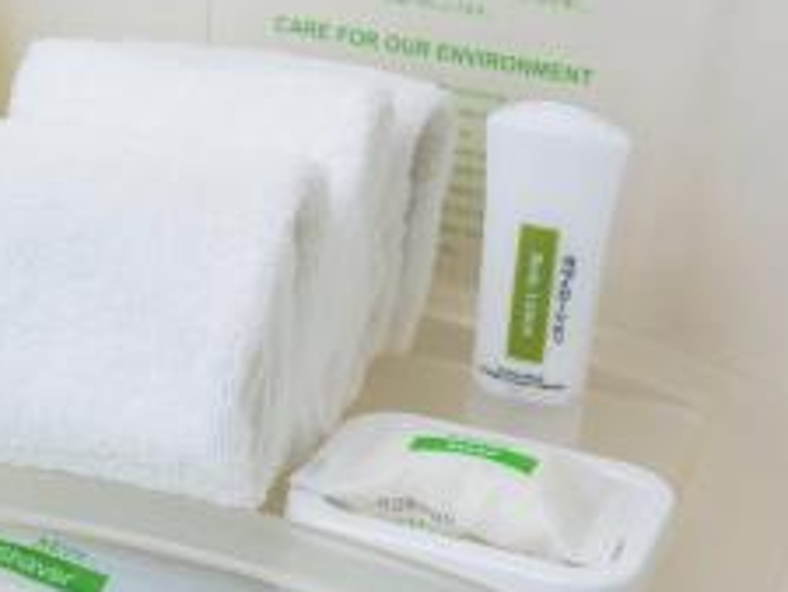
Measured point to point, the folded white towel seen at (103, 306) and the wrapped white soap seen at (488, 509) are 98 millimetres apart.
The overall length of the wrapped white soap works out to 82 millimetres.
